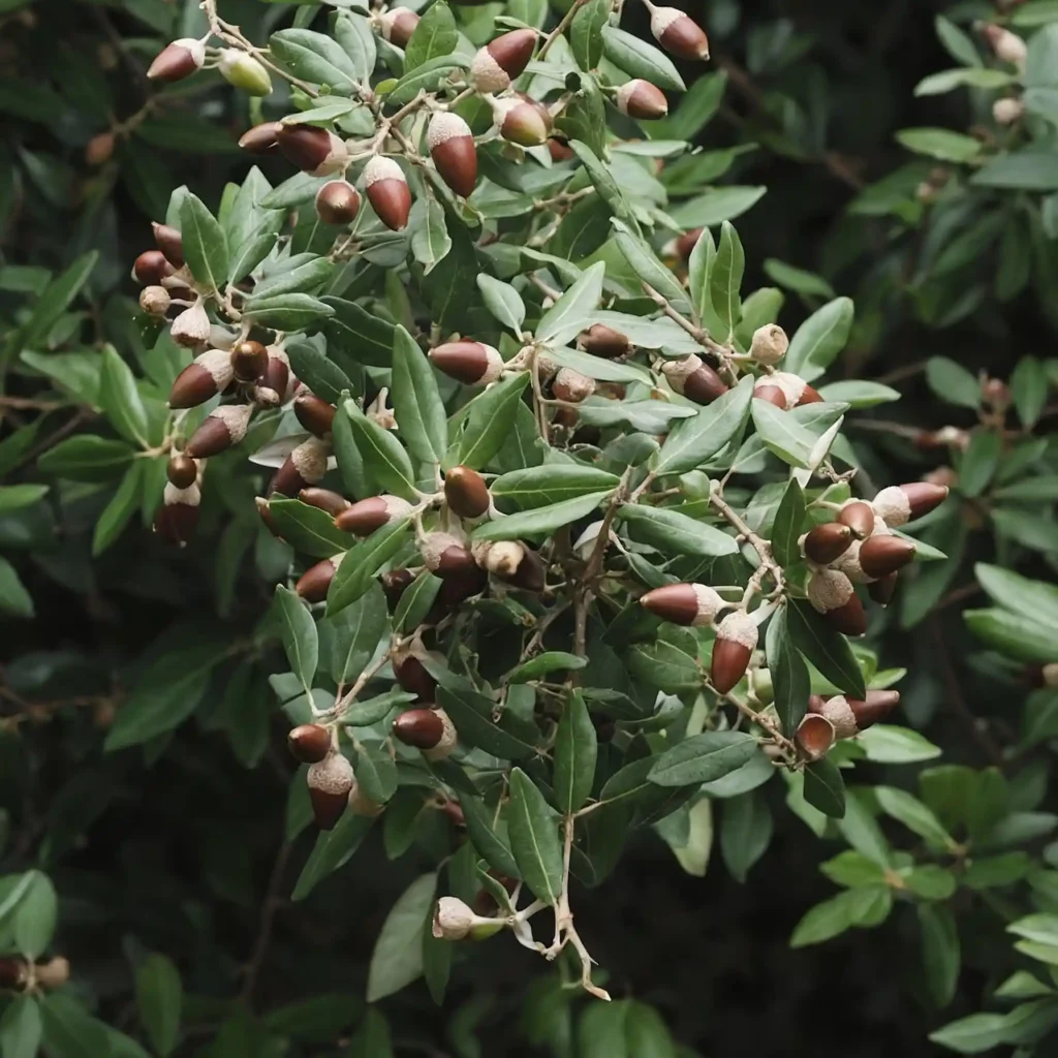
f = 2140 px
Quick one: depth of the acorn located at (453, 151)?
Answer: Approx. 57.1 centimetres
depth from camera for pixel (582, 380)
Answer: Approx. 58.9 centimetres
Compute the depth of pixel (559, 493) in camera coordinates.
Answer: Approx. 54.2 centimetres
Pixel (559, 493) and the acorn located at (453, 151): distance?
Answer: Approx. 10.0 centimetres
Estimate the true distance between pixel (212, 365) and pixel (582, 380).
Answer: Approx. 10.1 centimetres
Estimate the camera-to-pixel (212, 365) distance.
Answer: Approx. 57.7 centimetres
